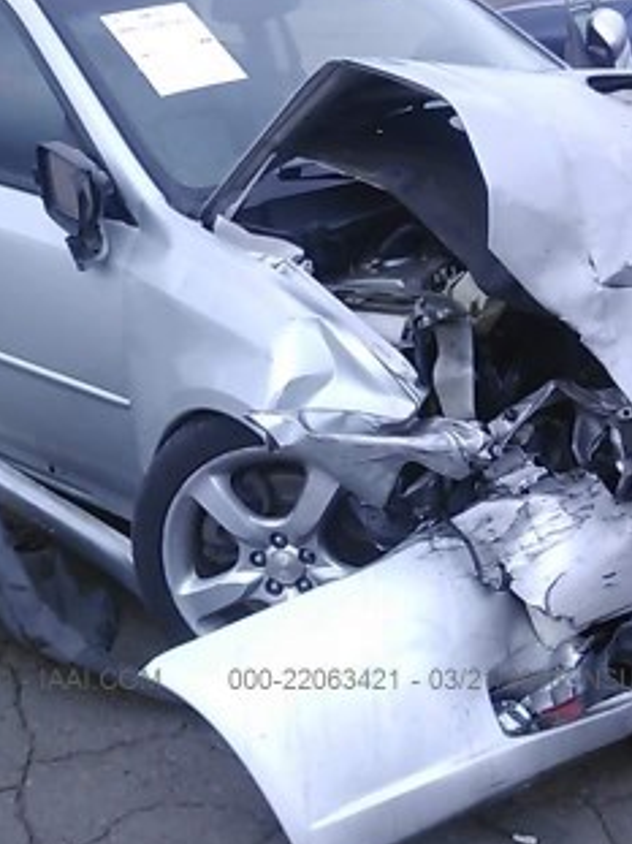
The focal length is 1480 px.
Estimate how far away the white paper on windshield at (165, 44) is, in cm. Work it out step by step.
Edge pixels: (100, 19), (247, 76)
Physical size ≈ 38.6 cm
Size in the image = √((247 - 100)² + (76 - 19)²) = 158 px
Depth = focal length × physical size / size in the image = 1480 × 38.6 / 158 = 361.6 cm
